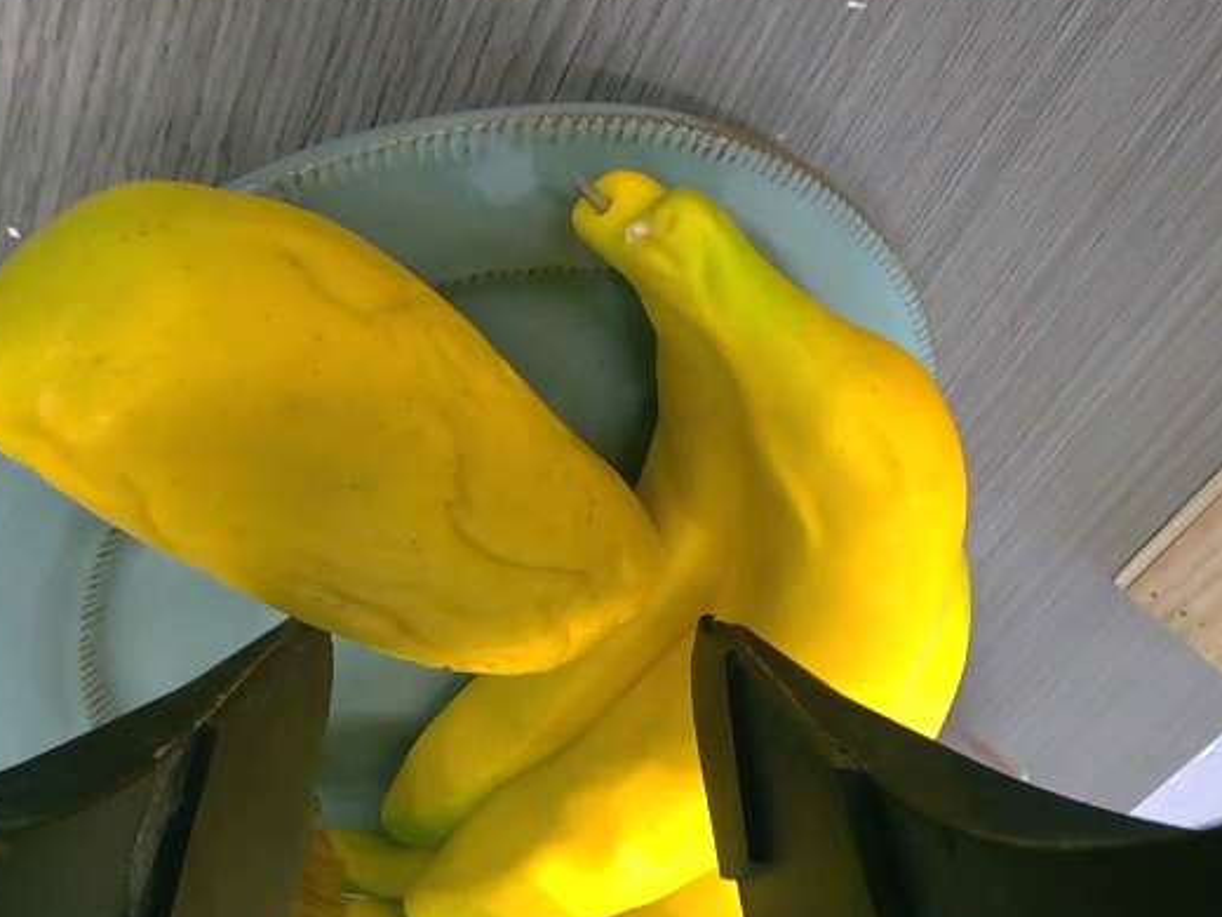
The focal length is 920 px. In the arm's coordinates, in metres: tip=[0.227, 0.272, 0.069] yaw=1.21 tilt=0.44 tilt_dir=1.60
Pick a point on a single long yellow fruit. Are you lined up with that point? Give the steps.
Single long yellow fruit: at (294, 433)
Going straight down, the gripper lands at: (515, 639)
Offset right in the image ≈ -0.028 m
Offset up in the image ≈ 0.048 m
Image right, in the arm's axes = (cos(yaw), sin(yaw)) = (cos(1.21), sin(1.21)) = (0.353, 0.936)
Image up, in the arm's axes = (-sin(yaw), cos(yaw)) = (-0.936, 0.353)
Move = offset right × image right + offset up × image up = -0.028 × (0.353, 0.936) + 0.048 × (-0.936, 0.353) = (-0.055, -0.009) m
New position = tip + move = (0.227, 0.272) + (-0.055, -0.009) = (0.172, 0.263) m
Length of the move = √((-0.055)² + (-0.009)²) = 0.056 m
Lined up (within 0.02 m)? 0.056 ≥ 0.02, so no
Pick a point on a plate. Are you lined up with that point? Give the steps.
Plate: at (12, 647)
Going straight down, the gripper lands at: (515, 639)
Offset right in the image ≈ -0.078 m
Offset up in the image ≈ -0.007 m
Image right, in the arm's axes = (cos(yaw), sin(yaw)) = (cos(1.21), sin(1.21)) = (0.353, 0.936)
Image up, in the arm's axes = (-sin(yaw), cos(yaw)) = (-0.936, 0.353)
Move = offset right × image right + offset up × image up = -0.078 × (0.353, 0.936) + (-0.007) × (-0.936, 0.353) = (-0.021, -0.075) m
New position = tip + move = (0.227, 0.272) + (-0.021, -0.075) = (0.206, 0.197) m
Length of the move = √((-0.021)² + (-0.075)²) = 0.078 m
Lined up (within 0.02 m)? 0.078 ≥ 0.02, so no
